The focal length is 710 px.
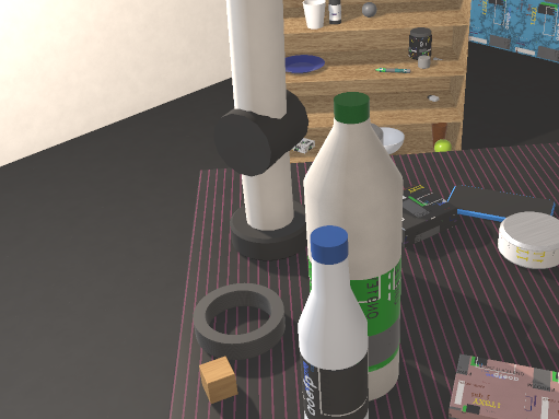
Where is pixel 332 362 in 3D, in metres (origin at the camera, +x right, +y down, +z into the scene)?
(0.044, 0.128, 0.592)

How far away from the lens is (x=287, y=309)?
0.84 meters

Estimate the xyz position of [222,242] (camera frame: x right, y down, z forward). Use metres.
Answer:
(-0.077, 0.045, 0.968)

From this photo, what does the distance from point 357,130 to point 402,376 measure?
292 mm

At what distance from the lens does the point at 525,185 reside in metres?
1.03

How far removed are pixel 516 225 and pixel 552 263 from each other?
0.06 meters

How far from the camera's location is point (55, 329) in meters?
2.18

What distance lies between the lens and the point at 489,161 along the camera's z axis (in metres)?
1.10

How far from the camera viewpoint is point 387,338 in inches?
26.82

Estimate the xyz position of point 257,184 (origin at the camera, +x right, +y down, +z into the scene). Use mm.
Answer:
(-27, -32, 885)

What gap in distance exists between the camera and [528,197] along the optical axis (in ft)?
3.25

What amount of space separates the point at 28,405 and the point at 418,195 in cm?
139.8

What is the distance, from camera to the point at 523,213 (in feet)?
2.99

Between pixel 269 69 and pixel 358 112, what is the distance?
253 millimetres

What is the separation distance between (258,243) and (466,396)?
0.37m

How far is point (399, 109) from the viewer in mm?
2863

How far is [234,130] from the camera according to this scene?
33.11 inches

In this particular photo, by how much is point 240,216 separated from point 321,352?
1.288 feet
